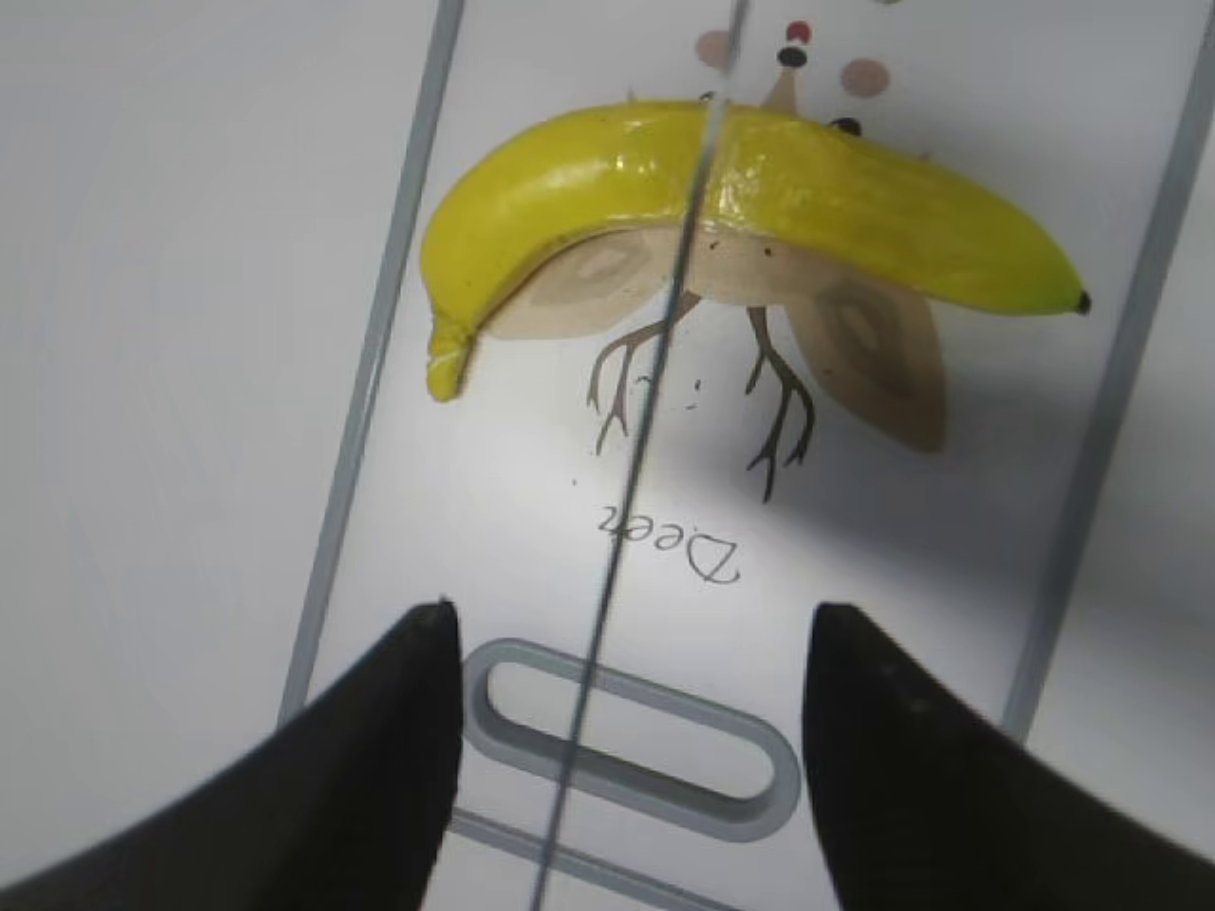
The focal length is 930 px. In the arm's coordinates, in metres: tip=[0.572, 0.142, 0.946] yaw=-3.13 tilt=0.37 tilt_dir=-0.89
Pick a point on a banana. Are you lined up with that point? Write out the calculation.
Banana: at (794, 181)
Going straight down, the gripper lands at: (751, 498)
Offset right in the image ≈ 0.012 m
Offset up in the image ≈ 0.088 m
Image right, in the arm's axes = (cos(yaw), sin(yaw)) = (cos(-3.13), sin(-3.13)) = (-1.000, -0.012)
Image up, in the arm's axes = (-sin(yaw), cos(yaw)) = (0.012, -1.000)
Move = offset right * image right + offset up * image up = 0.012 * (-1.000, -0.012) + 0.088 * (0.012, -1.000) = (-0.011, -0.088) m
Goal = tip + move = (0.572, 0.142) + (-0.011, -0.088) = (0.561, 0.054) m
Distance to move = sqrt((-0.011)^2 + (-0.088)^2) = 0.089 m
Lined up (within 0.02 m)? 0.089 >= 0.02, so no
